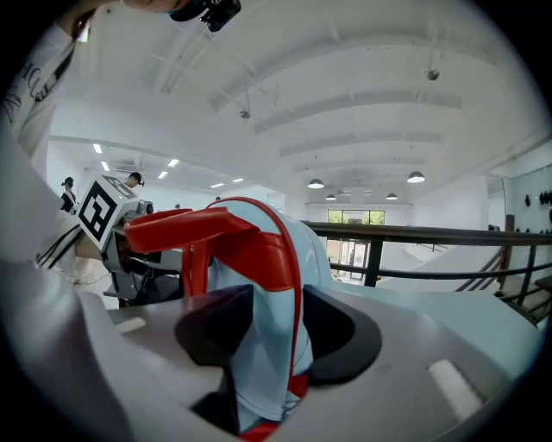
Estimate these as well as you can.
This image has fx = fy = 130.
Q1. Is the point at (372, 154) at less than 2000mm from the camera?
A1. no

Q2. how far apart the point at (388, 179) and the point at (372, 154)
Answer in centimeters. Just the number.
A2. 232.4

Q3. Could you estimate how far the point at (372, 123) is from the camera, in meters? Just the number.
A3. 2.833

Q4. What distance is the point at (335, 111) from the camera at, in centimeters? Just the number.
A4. 276.7

